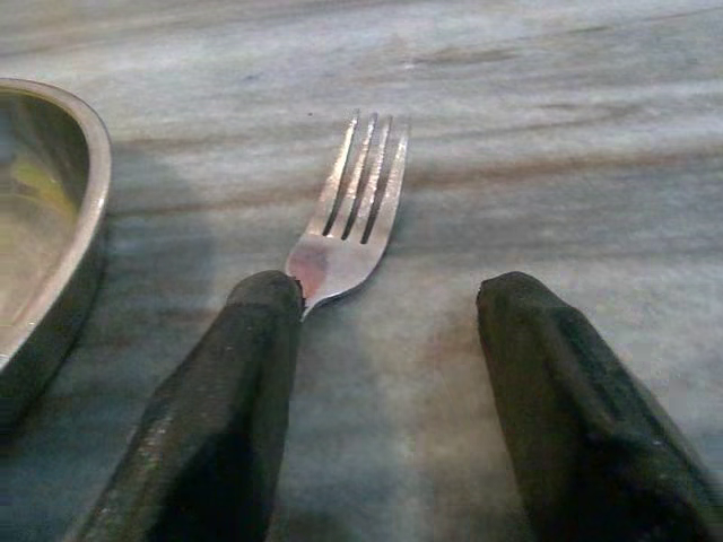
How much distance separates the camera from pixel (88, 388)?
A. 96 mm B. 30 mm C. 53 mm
A
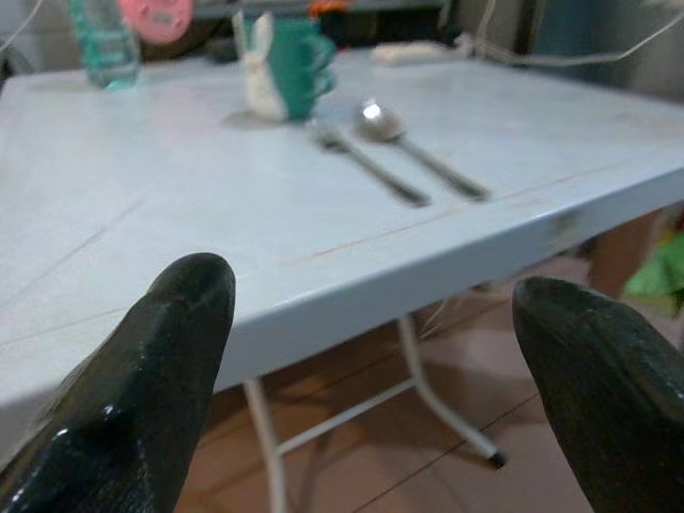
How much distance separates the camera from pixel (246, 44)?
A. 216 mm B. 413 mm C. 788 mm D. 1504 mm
B
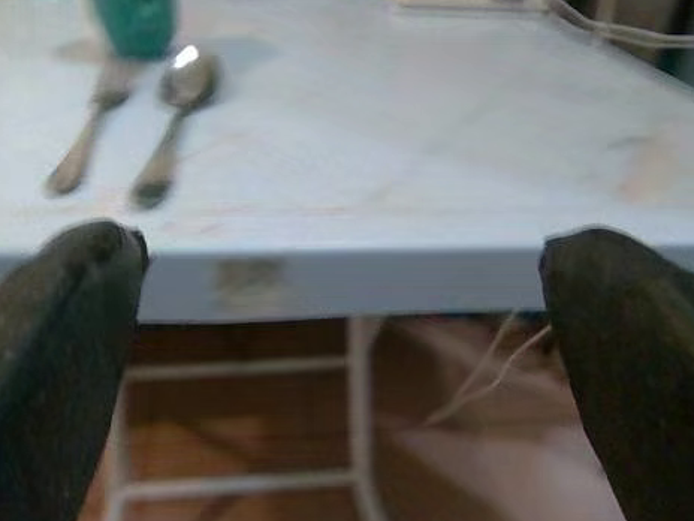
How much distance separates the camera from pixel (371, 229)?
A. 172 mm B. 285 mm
B
